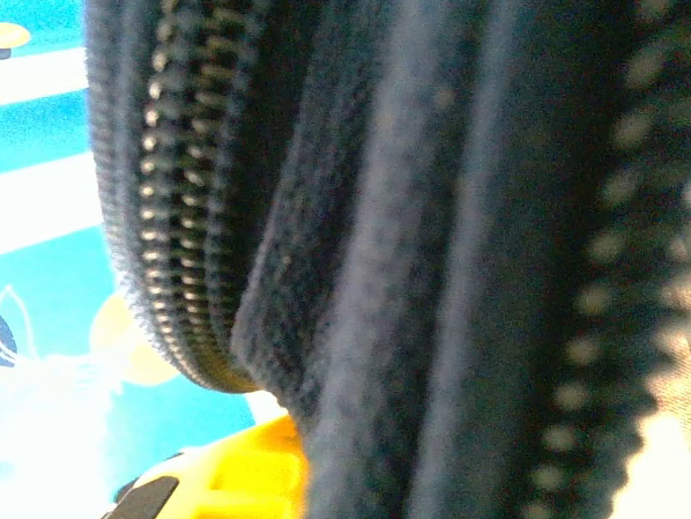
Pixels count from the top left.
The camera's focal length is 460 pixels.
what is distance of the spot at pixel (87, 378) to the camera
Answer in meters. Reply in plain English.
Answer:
Around 0.672m.
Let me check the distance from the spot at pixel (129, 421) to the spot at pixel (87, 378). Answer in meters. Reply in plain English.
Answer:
It comes to 0.093m.
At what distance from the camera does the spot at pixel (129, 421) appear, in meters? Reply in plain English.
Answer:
The spot at pixel (129, 421) sits about 0.692m away.
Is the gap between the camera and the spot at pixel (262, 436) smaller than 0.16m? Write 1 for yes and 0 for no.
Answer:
1
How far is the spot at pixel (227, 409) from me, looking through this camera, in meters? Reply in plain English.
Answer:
That's 0.752m.
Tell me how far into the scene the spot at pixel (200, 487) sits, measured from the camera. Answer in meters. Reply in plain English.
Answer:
I'd say 0.060m.
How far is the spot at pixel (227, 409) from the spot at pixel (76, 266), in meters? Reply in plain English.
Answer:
Approximately 0.328m.
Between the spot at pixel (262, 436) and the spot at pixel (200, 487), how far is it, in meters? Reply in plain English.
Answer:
About 0.016m.
